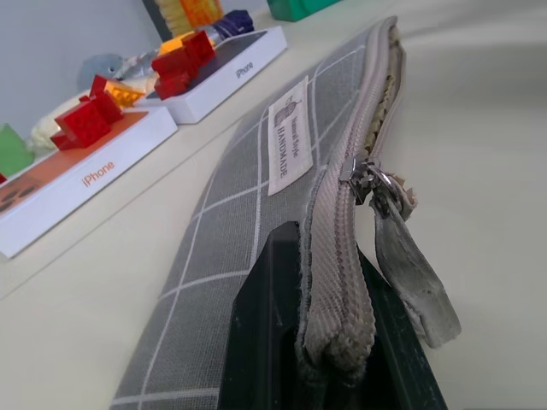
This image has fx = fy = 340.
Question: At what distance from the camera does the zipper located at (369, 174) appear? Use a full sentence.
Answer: From the viewpoint of this photo, the zipper located at (369, 174) is 7.9 centimetres away.

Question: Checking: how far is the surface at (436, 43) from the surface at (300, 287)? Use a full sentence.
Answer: Between the surface at (436, 43) and the surface at (300, 287), the distance is 28.3 centimetres.

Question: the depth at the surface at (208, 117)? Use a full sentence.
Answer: The camera is separated from the surface at (208, 117) by 33.9 centimetres.

